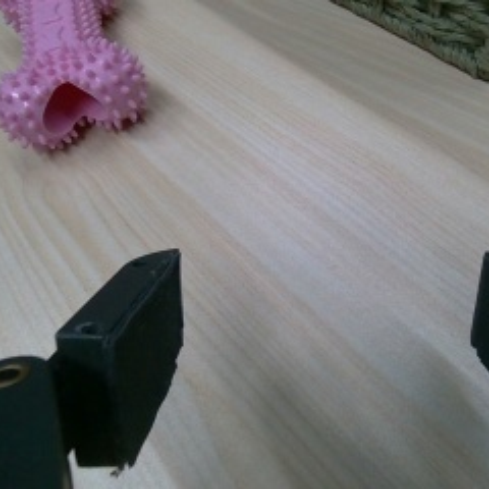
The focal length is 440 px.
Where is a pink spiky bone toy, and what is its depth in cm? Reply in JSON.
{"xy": [76, 86], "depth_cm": 16.2}
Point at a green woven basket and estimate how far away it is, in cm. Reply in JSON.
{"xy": [483, 35], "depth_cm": 15.9}
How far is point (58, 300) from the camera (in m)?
0.15
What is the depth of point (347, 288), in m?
0.13
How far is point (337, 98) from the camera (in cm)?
17.6
